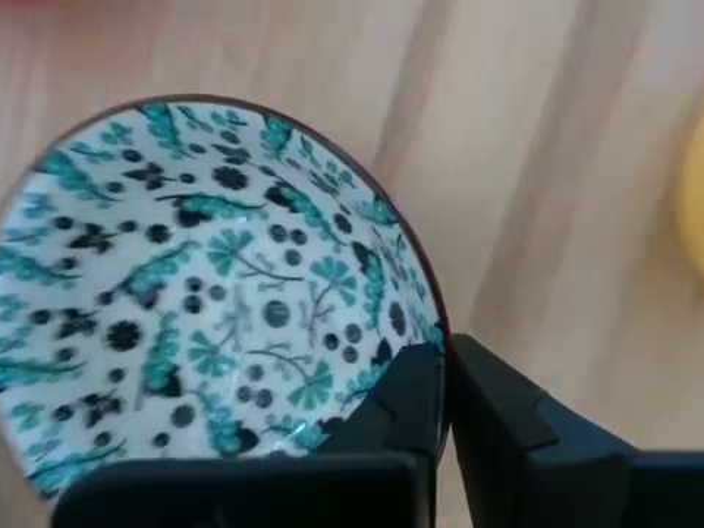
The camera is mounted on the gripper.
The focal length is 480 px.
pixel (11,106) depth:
6.7 inches
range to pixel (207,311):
6.0 inches
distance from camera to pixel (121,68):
6.5 inches
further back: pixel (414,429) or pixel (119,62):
Pixel (119,62)
